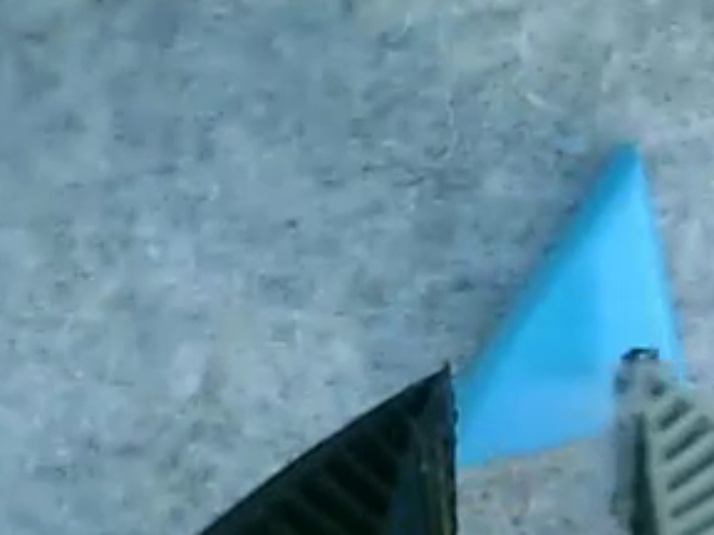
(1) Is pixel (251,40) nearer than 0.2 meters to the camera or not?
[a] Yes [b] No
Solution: [a] Yes
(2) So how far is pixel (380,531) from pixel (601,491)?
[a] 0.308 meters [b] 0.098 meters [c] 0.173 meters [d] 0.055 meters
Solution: [d] 0.055 meters
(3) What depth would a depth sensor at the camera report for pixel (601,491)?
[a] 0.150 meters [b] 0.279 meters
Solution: [a] 0.150 meters
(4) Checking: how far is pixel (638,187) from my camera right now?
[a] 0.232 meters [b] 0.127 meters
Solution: [b] 0.127 meters
